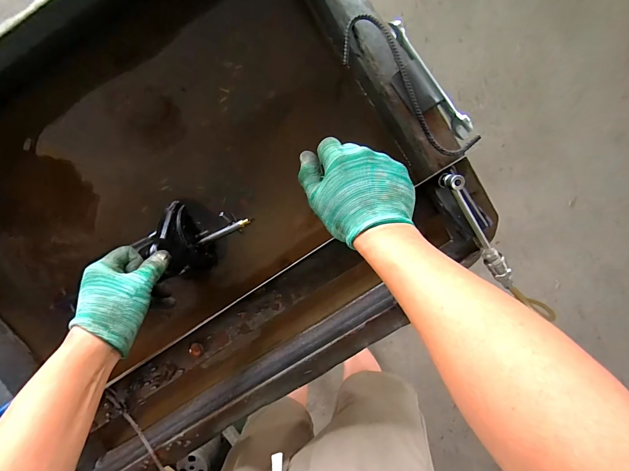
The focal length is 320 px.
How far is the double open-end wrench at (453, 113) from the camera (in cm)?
40.0
